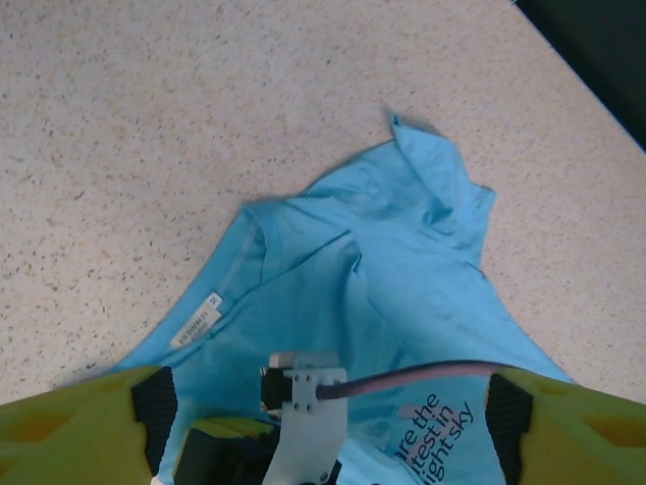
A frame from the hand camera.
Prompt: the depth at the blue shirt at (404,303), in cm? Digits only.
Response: 37.8

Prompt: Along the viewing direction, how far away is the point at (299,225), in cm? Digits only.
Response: 34.0

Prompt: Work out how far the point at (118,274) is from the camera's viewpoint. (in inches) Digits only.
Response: 11.2

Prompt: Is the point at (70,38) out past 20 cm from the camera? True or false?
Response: True.

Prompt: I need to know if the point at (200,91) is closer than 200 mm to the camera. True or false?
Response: False.

